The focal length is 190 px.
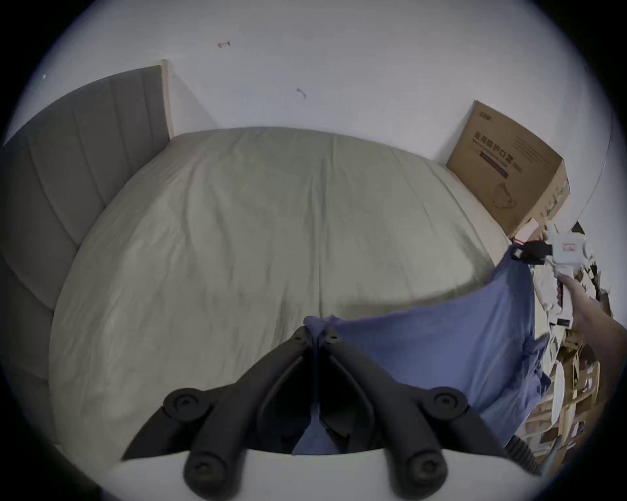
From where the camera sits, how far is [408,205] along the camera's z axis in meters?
0.432

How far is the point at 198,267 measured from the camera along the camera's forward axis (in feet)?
0.775

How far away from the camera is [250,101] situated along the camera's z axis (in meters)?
0.579

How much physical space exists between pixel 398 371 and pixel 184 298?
0.293 metres

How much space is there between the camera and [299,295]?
23.8cm

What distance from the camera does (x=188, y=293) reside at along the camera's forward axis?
20.9 centimetres

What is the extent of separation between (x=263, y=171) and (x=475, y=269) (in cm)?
57.6

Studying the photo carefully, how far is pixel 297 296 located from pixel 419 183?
58.4cm

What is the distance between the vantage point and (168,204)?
0.998 feet

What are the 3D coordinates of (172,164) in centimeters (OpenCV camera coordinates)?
(-42.1, -25.8, 40.9)

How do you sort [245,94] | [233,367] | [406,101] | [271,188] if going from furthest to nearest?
[406,101], [245,94], [271,188], [233,367]

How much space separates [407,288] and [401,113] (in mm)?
868

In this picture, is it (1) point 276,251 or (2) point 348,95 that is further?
(2) point 348,95

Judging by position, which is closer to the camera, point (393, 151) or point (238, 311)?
point (238, 311)

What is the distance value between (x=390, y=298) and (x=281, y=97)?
81.9cm

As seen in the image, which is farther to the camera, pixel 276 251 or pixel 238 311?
pixel 276 251

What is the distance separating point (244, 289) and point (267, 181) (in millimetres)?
263

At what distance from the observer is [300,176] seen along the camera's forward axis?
0.422 metres

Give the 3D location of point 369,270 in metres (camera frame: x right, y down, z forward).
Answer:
(0.087, 0.031, 0.282)

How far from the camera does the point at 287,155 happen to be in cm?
49.4

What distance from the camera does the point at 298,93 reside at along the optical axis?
581 mm

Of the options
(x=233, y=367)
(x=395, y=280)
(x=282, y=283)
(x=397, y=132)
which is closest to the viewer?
(x=233, y=367)

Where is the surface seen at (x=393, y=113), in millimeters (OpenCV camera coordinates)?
(375, -653, 669)
